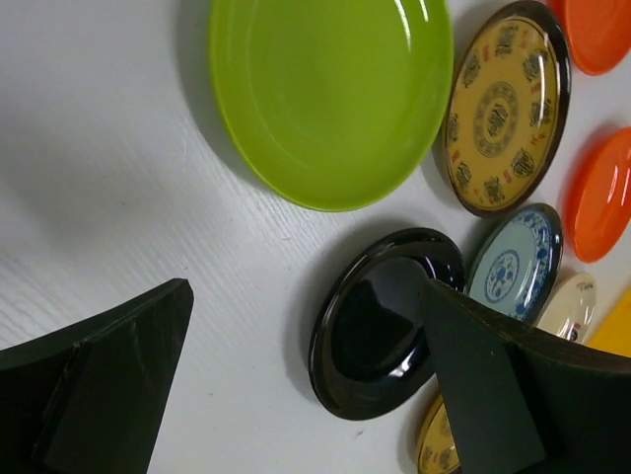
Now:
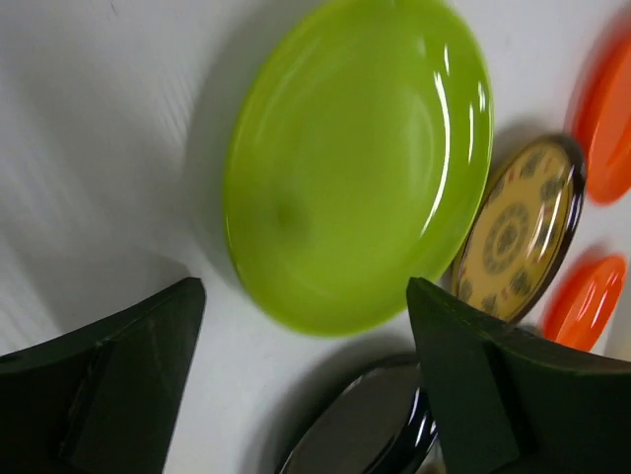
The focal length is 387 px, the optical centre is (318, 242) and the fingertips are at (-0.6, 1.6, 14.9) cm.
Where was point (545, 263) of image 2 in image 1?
[545, 140]
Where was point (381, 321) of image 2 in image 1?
[384, 194]
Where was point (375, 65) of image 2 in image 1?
out of view
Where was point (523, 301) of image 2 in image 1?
[528, 180]
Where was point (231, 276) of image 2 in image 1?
[235, 162]
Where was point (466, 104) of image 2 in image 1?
out of view
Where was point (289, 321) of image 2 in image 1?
[295, 199]
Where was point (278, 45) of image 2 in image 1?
out of view
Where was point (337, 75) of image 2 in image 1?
out of view
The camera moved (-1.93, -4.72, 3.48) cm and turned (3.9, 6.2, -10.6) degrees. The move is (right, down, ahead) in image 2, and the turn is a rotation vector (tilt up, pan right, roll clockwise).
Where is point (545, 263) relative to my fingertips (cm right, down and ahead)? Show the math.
Match in image 1: (545, 140)
Lens distortion: small
Without the rotation = (545, 140) rotated by (-3.9, -6.2, 10.6) degrees = (501, 209)
Parallax in y = 209 - 263 = -54 px
Pixels from centre = 209 - 242 = -33 px
Depth = (focal length * move down - pixels from centre * move ahead) / parallax = (387 * (-4.72) - (-33) * 3.48) / (-54) = (-1826.64 - (-114.84)) / (-54) = -1711.8 / (-54) = 31.7 cm
Right of the camera ~ 18.9 cm
Down from the camera ~ 1.7 cm
From the fingertips = (right, down, depth) - fingertips = (18.9, 1.7, 31.7) - (-0.6, 1.6, 14.9) = (19.5, 0.1, 16.8) cm
If I closed now, would that point be between the fingertips? no
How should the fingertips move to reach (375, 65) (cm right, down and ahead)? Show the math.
Match in image 1: out of view, so can't triangulate
Estimated depth ~ 16.3 cm
Right of the camera = (x - centre x) * depth / focal length = (375 - 318) * 16.3 / 387 = 2.4 cm
Down from the camera = (y - centre y) * depth / focal length = (65 - 242) * 16.3 / 387 = -7.5 cm
From the fingertips = (right, down, depth) - fingertips = (2.4, -7.5, 16.3) - (-0.6, 1.6, 14.9) = (3.0, -9.1, 1.4) cm
If I closed now, would that point be between the fingertips? no
